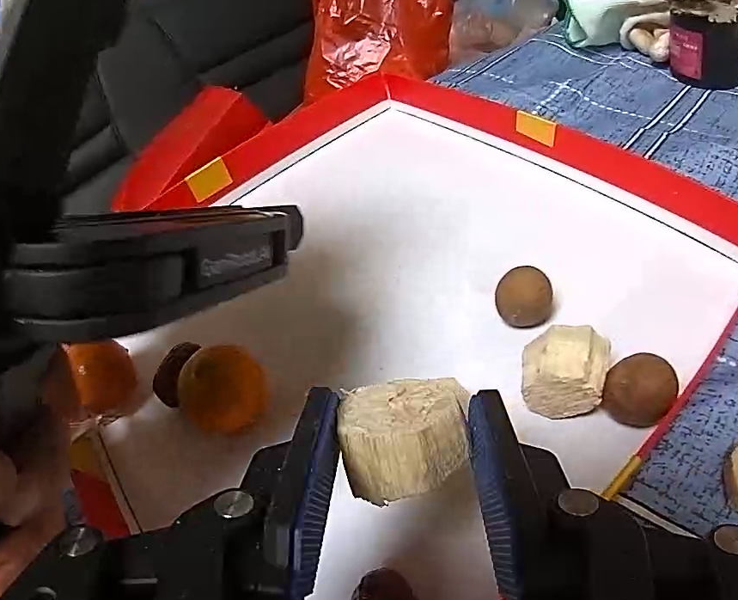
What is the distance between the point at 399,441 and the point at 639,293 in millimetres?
136

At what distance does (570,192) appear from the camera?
0.243 metres

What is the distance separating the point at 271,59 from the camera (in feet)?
3.515

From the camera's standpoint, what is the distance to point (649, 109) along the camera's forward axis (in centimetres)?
28.9

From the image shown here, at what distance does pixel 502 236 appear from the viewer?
0.234 m

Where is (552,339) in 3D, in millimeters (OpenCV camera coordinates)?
(57, 13, 158)

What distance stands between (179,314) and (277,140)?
0.761ft

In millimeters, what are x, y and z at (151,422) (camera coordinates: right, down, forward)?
(-93, 53, 210)

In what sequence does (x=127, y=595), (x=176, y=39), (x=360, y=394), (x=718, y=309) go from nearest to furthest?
1. (x=127, y=595)
2. (x=360, y=394)
3. (x=718, y=309)
4. (x=176, y=39)

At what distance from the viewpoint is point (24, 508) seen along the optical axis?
4.02 inches

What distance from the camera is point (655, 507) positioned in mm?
140

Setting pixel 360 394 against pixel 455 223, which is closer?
pixel 360 394

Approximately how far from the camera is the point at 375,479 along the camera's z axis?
113mm

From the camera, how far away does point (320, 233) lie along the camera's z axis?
10.58 inches

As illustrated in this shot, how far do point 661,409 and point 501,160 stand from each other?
17.2 cm

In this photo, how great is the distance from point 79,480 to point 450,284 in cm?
16.9

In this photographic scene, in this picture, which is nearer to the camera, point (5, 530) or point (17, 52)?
point (17, 52)

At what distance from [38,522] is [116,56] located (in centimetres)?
104.2

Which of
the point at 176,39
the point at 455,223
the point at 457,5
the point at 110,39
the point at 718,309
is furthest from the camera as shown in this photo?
the point at 457,5

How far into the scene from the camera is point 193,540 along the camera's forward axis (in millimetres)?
70

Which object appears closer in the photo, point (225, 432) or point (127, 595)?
point (127, 595)

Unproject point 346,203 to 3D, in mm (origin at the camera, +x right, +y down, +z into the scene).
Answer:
(-12, -51, 280)

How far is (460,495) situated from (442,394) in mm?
57
